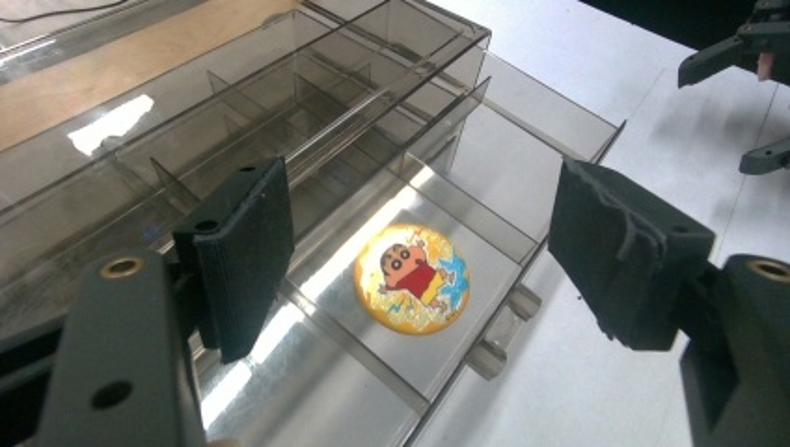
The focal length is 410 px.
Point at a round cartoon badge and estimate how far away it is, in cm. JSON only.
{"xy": [410, 267], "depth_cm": 15.1}
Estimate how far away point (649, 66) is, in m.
0.389
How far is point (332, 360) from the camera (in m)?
0.205
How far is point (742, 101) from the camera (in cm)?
37.0
